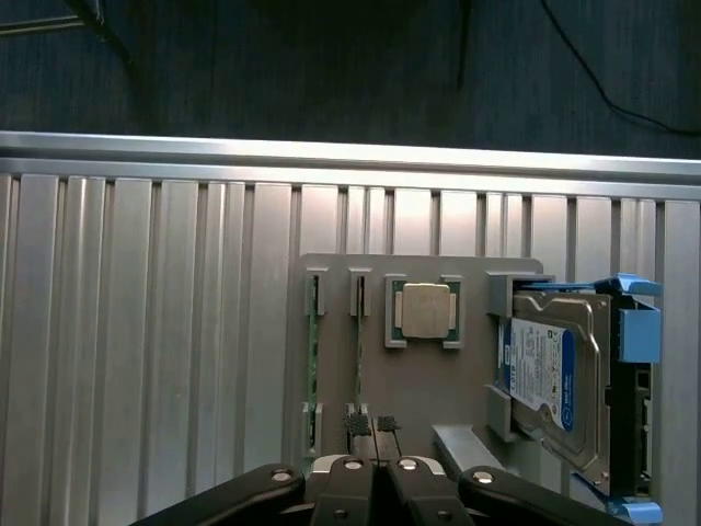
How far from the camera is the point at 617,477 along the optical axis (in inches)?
8.31

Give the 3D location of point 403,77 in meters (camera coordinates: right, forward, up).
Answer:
(0.156, 1.245, 0.553)

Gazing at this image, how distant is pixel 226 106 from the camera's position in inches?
47.97

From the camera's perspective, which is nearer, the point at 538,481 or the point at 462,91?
the point at 538,481

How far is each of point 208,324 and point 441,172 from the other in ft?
0.784

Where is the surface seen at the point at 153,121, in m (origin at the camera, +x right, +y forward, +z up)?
(-0.552, 1.208, 0.415)

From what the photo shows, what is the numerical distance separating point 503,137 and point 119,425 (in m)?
1.210

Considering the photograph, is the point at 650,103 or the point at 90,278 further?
the point at 650,103

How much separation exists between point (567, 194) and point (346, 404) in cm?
26.3

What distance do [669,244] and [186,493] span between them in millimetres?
469

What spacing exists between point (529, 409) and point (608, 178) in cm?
22.3

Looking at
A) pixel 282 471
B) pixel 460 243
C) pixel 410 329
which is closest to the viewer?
pixel 282 471

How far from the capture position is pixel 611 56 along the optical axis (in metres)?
1.281

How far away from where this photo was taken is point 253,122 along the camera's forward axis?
121.9 cm

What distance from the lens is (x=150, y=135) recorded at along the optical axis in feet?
3.961

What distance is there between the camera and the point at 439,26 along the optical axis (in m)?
1.259

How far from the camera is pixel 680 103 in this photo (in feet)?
4.209

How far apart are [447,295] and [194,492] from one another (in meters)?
0.266

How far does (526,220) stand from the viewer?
14.82 inches

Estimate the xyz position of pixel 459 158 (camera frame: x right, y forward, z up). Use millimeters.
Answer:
(95, 373, 95)

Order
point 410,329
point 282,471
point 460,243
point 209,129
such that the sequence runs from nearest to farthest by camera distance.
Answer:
point 282,471 < point 410,329 < point 460,243 < point 209,129

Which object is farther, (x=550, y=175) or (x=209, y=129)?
(x=209, y=129)

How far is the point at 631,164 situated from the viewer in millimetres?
376
